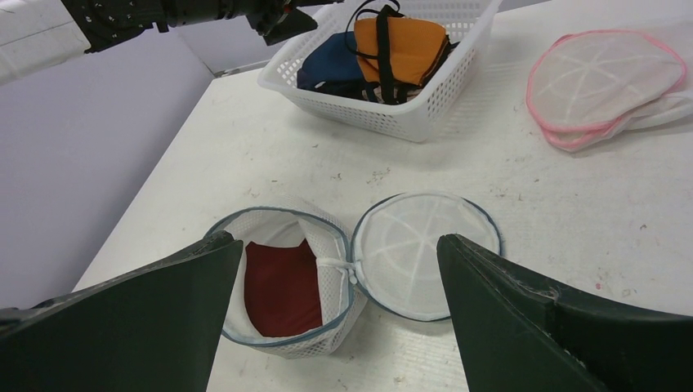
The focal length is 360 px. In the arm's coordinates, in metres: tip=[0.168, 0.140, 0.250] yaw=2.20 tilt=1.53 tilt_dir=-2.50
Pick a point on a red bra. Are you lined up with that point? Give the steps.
Red bra: pixel (281, 287)
Spot straight below the gripper: (452, 362)
Error right in the image: about -0.166 m
Error up in the image: about 0.084 m
Image right, in the arm's axes = (cos(yaw), sin(yaw)) = (cos(2.20), sin(2.20)) = (-0.589, 0.808)
Image up, in the arm's axes = (-sin(yaw), cos(yaw)) = (-0.808, -0.589)
Move = error right * image right + error up * image up = -0.166 * (-0.589, 0.808) + 0.084 * (-0.808, -0.589) = (0.030, -0.184) m
Goal = tip + move = (0.168, 0.140) + (0.030, -0.184) = (0.198, -0.044) m
Length of the move = sqrt(0.030^2 + (-0.184)^2) = 0.186 m
Lined up (within 0.02 m)? 0.186 >= 0.02, so no
